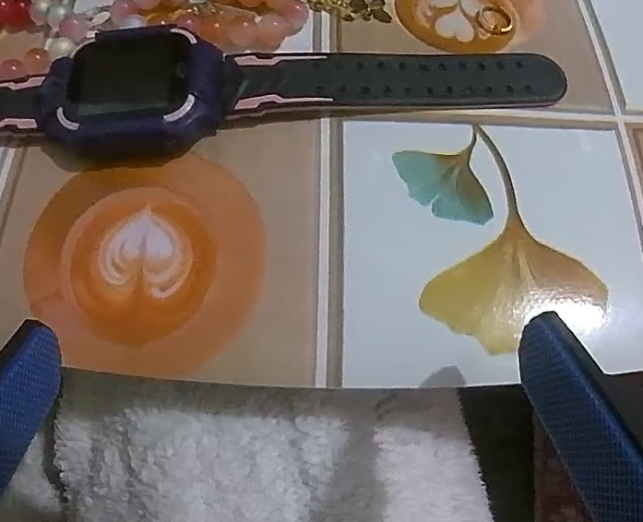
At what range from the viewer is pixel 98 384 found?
15.9 cm

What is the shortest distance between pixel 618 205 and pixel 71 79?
16.8 centimetres

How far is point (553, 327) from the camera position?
0.108 meters

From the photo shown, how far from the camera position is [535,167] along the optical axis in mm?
157

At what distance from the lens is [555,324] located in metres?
0.110

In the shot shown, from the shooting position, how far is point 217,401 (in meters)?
0.156

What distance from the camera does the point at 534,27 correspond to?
0.176m

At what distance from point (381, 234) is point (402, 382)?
0.039 m

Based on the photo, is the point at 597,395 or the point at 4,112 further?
the point at 4,112

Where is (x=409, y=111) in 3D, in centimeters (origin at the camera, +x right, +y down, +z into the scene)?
(2.6, -4.4, 16.3)

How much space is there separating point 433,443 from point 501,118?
99mm

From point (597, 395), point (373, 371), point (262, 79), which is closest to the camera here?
point (597, 395)

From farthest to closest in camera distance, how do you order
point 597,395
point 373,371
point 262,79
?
1. point 262,79
2. point 373,371
3. point 597,395

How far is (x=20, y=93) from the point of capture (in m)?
0.156

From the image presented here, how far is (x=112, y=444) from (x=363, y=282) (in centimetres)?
8.8

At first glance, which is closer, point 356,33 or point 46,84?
point 46,84

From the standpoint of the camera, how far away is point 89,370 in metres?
0.137

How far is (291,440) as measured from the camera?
0.155 m

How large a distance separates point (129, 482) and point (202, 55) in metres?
0.128

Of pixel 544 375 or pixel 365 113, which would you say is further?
pixel 365 113

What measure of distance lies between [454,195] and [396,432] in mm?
70

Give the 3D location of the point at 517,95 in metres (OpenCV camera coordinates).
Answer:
(0.061, -0.049, 0.163)

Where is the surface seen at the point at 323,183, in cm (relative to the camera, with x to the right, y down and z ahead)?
(0.1, -2.1, 15.5)
